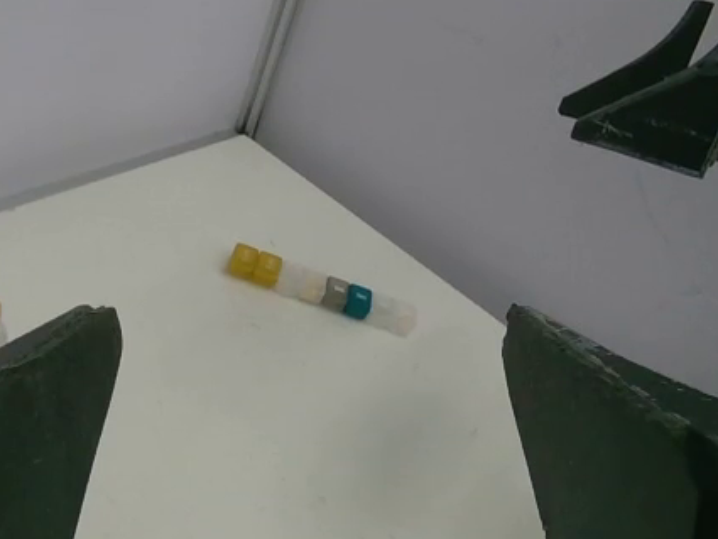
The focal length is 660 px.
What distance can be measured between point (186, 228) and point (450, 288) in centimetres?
36.0

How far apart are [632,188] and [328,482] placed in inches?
19.30

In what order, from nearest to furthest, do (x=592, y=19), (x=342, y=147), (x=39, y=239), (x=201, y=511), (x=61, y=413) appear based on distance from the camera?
(x=61, y=413)
(x=201, y=511)
(x=39, y=239)
(x=592, y=19)
(x=342, y=147)

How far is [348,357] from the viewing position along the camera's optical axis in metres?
0.74

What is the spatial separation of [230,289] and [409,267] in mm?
269

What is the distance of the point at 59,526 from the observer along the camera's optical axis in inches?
4.55

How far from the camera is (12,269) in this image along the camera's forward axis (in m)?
0.65

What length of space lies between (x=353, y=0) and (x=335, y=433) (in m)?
0.58

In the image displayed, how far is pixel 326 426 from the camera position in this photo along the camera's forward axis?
0.66m

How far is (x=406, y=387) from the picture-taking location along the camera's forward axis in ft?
2.43

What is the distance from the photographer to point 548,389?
0.12 m

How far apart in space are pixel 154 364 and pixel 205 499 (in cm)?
14.7

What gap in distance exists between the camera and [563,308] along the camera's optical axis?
0.90 metres

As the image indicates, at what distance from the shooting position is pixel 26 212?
717 millimetres

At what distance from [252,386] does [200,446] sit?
0.09 m

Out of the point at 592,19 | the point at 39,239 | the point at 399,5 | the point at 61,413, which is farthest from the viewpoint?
the point at 399,5

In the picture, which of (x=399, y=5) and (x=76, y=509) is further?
(x=399, y=5)

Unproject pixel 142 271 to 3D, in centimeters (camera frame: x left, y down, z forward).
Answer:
(24.0, 0.2, 72.0)

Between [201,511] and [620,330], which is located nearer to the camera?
[201,511]

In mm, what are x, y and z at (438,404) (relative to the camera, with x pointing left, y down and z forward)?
(-85, 147, 740)

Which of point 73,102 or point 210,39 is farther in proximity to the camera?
point 210,39

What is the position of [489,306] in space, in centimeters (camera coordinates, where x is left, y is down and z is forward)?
(-18.2, 5.2, 95.6)

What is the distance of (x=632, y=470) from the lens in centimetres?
9.0
